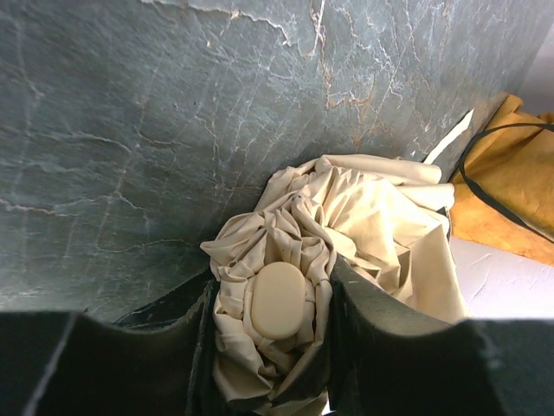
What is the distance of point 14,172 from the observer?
0.066m

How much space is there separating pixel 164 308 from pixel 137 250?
0.032 meters

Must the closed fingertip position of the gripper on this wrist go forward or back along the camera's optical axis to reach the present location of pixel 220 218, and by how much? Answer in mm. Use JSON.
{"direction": "back", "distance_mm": 19}

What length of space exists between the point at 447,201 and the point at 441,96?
0.379 feet

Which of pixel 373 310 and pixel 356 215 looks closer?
pixel 373 310

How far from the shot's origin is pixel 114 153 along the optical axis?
0.081 meters

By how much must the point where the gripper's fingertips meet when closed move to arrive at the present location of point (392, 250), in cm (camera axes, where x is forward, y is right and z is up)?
(0.9, 5.3, 0.1)

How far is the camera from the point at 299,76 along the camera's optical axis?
0.386 ft

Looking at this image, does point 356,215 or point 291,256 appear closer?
point 291,256

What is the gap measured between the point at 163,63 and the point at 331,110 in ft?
0.282

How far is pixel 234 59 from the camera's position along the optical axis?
92 mm

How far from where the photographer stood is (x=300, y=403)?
10.4 cm

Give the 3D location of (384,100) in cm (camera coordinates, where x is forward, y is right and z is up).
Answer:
(18.5, 5.6, 5.9)

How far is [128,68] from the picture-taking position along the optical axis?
0.236 ft

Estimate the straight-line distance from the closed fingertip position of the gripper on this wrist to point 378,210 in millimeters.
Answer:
49

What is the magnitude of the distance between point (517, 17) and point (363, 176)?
0.290 metres

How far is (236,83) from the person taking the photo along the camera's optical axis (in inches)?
3.84

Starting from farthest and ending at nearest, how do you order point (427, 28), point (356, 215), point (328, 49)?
point (427, 28), point (356, 215), point (328, 49)

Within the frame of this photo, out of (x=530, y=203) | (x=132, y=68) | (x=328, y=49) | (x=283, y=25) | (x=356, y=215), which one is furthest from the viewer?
(x=530, y=203)

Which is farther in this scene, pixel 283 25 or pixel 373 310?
pixel 283 25

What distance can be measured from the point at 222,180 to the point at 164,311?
0.052m

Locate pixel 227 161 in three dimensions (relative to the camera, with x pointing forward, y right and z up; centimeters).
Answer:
(11.4, -1.8, 1.6)

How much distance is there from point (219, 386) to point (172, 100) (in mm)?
77

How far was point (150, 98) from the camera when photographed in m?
0.080

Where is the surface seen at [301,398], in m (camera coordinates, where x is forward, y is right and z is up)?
(0.102, 0.006, -0.058)

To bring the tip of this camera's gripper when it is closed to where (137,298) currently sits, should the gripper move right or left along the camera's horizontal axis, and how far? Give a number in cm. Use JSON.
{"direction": "left", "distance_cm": 4.9}

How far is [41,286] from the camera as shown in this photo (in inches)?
3.39
